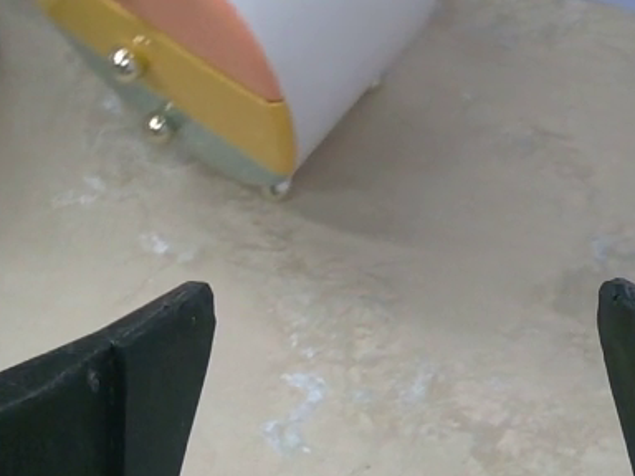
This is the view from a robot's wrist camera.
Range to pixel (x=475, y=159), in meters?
Approximately 0.531 m.
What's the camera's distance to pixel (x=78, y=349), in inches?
About 4.3 in from the camera.
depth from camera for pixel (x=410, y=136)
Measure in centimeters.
Estimated at 54.1 cm.
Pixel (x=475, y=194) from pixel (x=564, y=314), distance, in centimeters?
Close to 12.0 cm.
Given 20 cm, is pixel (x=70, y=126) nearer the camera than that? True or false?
false
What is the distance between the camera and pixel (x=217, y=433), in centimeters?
It's 46.0 cm away.
